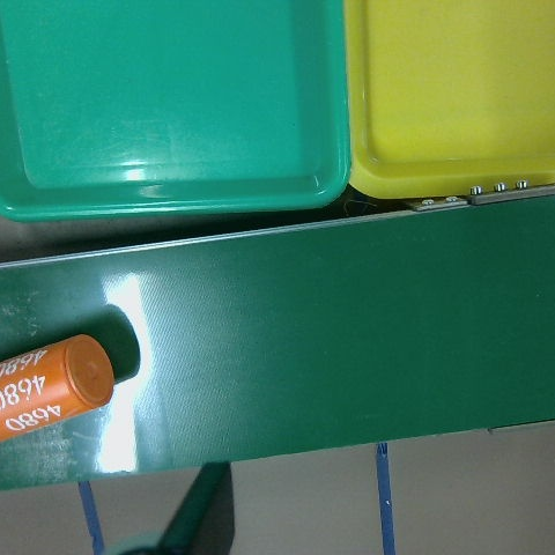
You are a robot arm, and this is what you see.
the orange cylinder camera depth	12.4 inches
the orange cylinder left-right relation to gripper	left
